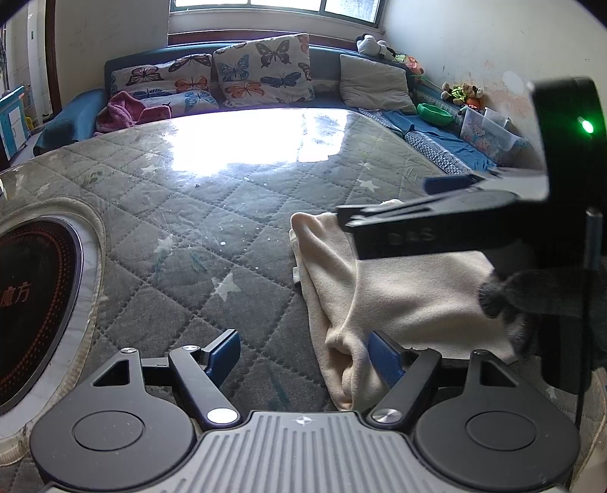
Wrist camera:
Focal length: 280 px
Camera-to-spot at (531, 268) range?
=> Roughly 0.103 metres from the viewpoint.
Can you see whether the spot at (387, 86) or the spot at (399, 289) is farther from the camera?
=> I'd go with the spot at (387, 86).
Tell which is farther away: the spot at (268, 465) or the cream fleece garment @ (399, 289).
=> The cream fleece garment @ (399, 289) is the farther one.
